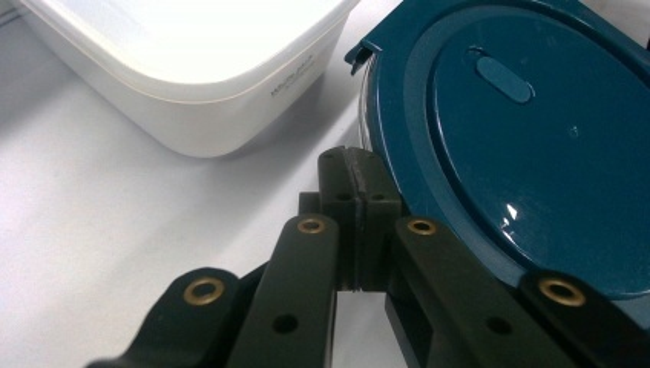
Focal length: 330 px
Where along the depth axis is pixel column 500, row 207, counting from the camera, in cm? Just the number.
9.1
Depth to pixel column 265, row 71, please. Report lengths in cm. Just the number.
10.6
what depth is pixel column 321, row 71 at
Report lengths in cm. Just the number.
17.1
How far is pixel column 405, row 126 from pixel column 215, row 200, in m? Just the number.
0.092
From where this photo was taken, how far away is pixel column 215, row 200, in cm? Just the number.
14.8
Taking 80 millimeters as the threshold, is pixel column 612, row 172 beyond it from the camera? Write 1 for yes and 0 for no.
1
